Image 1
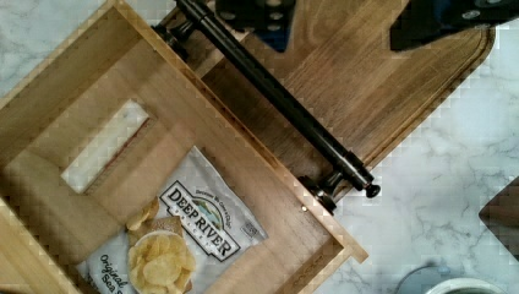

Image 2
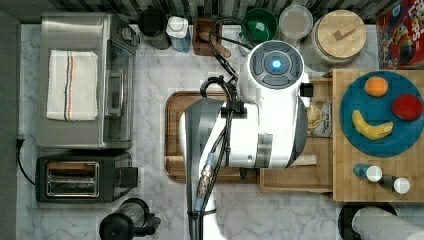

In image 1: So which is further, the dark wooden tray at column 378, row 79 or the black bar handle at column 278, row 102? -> The dark wooden tray
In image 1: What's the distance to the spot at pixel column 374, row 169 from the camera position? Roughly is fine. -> 455 millimeters
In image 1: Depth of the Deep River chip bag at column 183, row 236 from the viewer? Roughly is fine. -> 397 millimeters
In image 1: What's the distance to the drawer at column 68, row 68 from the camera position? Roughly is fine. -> 405 millimeters
